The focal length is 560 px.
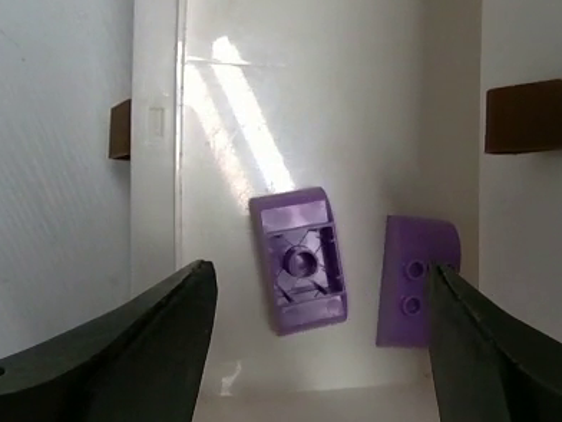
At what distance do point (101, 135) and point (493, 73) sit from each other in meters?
0.17

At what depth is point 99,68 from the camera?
25.8 cm

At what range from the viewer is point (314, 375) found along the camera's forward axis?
0.27 metres

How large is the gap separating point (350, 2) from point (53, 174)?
16.0 cm

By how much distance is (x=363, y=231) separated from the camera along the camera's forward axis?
0.28 m

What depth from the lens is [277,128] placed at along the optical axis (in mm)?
270

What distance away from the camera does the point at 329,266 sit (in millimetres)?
256

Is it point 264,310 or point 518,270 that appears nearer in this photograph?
point 518,270

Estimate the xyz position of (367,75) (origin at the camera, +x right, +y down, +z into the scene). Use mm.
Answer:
(43, -67, 276)

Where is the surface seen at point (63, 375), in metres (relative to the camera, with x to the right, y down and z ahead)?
(-0.028, 0.021, 0.076)

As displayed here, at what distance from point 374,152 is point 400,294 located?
2.84 inches

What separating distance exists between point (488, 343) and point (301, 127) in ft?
0.64

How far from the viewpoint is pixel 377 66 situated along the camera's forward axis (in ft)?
0.91

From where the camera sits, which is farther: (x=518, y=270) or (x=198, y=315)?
(x=518, y=270)

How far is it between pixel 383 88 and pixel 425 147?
0.119 feet

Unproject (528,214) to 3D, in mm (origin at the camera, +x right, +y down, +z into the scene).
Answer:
(78, 1, 170)

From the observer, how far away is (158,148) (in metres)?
0.19

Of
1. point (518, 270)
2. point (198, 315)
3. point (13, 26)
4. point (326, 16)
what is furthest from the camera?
point (326, 16)

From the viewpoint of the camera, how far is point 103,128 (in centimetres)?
25.9

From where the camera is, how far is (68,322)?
256mm

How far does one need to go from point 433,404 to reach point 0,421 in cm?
22.0

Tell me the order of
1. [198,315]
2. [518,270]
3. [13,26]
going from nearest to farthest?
[198,315], [518,270], [13,26]

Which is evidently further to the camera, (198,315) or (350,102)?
(350,102)
